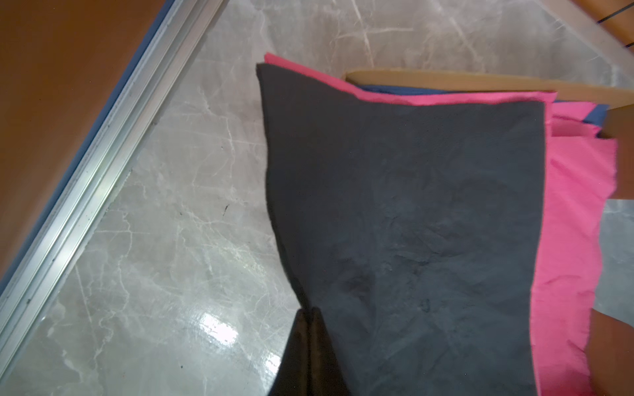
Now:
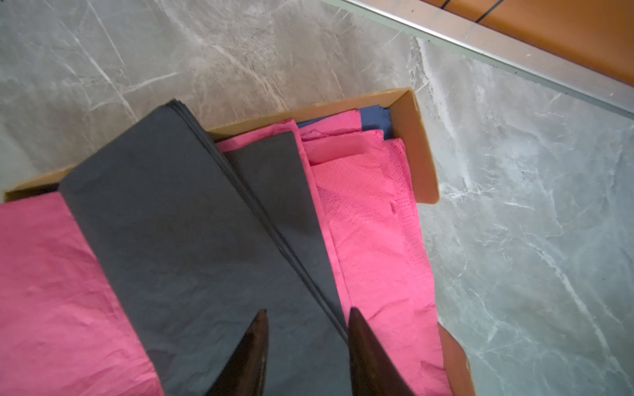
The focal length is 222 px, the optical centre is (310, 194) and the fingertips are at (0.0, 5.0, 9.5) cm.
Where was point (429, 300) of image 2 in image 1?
[592, 286]
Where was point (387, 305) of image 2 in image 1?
[563, 276]
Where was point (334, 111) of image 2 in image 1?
[574, 98]
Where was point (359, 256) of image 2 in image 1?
[555, 226]
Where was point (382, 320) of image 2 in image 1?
[553, 288]
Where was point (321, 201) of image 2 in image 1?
[549, 168]
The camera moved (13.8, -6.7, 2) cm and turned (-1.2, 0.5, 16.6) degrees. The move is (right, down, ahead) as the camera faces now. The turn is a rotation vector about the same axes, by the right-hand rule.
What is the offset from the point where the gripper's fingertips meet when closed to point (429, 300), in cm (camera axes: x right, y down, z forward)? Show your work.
Same point in image 1: (592, 286)
Lens distortion: small
Without the rotation = (592, 286) rotated by (1.2, -0.5, -16.6) degrees = (599, 197)
Shift in x = 599 − 429 = 170 px
Pixels from centre = 599 − 310 = 289 px
Depth = (focal length × move right − pixels from centre × move ahead) / shift = (222 × 13.8 − 289 × 2) / 170 = (3063.6 − 578) / 170 = 2485.6 / 170 = 14.6 cm
Right of the camera ≈ 7.8 cm
Down from the camera ≈ 6.5 cm
From the fingertips = (right, down, depth) − fingertips = (7.8, 6.5, 14.6) − (0.0, 5.0, 9.5) = (7.8, 1.5, 5.1) cm
Would closing now pinch that exact spot? no
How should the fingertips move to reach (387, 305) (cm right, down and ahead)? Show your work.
Same point in image 1: (563, 276)
Lens distortion: small
Without the rotation = (563, 276) rotated by (1.2, -0.5, -16.6) degrees = (570, 196)
Shift in x = 570 − 387 = 183 px
Pixels from centre = 570 − 310 = 260 px
Depth = (focal length × move right − pixels from centre × move ahead) / shift = (222 × 13.8 − 260 × 2) / 183 = (3063.6 − 520) / 183 = 2543.6 / 183 = 13.9 cm
Right of the camera ≈ 4.8 cm
Down from the camera ≈ 6.5 cm
From the fingertips = (right, down, depth) − fingertips = (4.8, 6.5, 13.9) − (0.0, 5.0, 9.5) = (4.8, 1.5, 4.4) cm
Would closing now pinch that exact spot? no
